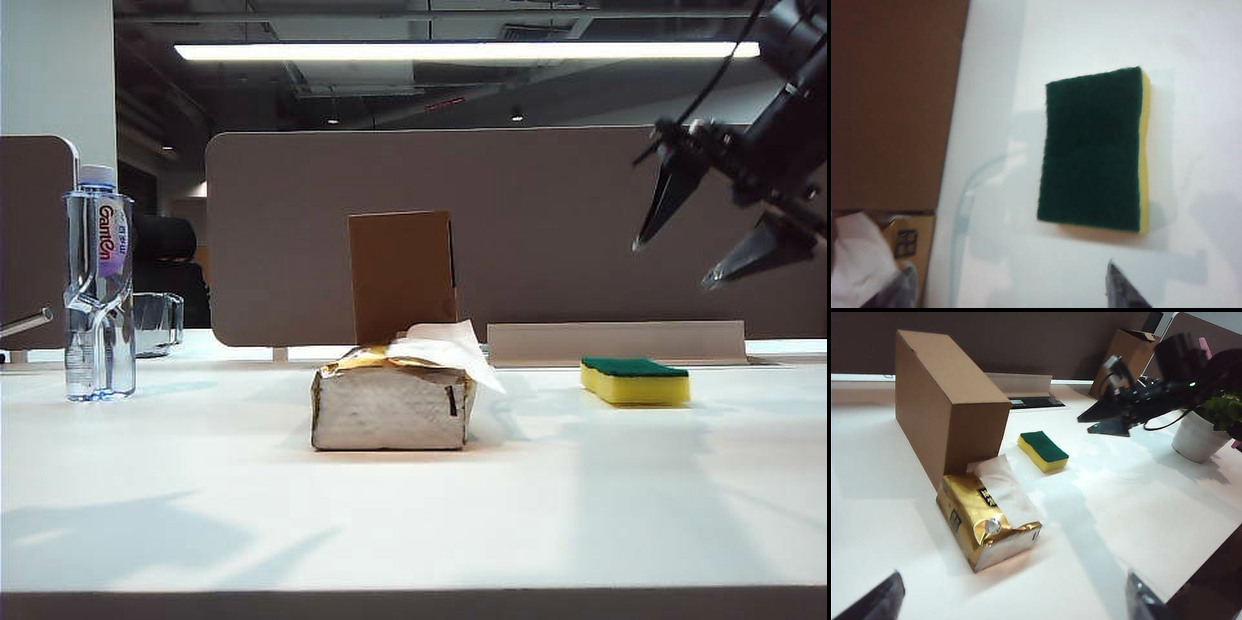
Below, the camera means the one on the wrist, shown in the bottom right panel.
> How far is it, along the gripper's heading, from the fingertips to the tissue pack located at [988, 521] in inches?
The tissue pack located at [988, 521]: 9.3 inches.
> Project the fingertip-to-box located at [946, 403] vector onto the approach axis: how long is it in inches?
Approx. 12.0 inches.
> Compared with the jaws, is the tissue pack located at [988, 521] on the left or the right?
It's left for the tissue pack located at [988, 521].
